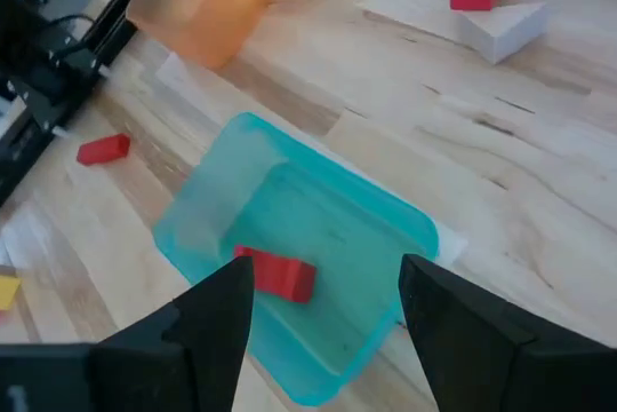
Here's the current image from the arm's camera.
**To find the red block at column 107, row 149 in the image after spotting the pale wood block at column 498, row 30, should I look right or left?**
left

**Which side of the pale wood block at column 498, row 30, right or left in the camera view, faces away from the red block at column 107, row 149?**
right

**If the pale wood block at column 498, row 30 and the red block at column 107, row 149 were slid sideways until both sat on one line of sight from the camera, which would block the view of the other, the red block at column 107, row 149 or the pale wood block at column 498, row 30?**
the pale wood block

